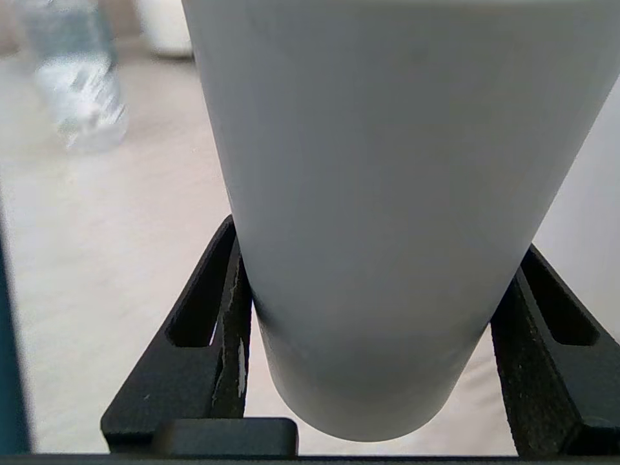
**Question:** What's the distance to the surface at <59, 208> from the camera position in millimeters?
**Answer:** 386 millimetres

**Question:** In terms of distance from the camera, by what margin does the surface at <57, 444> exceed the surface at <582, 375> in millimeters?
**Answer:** 136 millimetres

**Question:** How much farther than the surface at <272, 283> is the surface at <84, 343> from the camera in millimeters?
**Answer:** 171 millimetres

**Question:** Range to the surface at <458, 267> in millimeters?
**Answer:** 70 millimetres

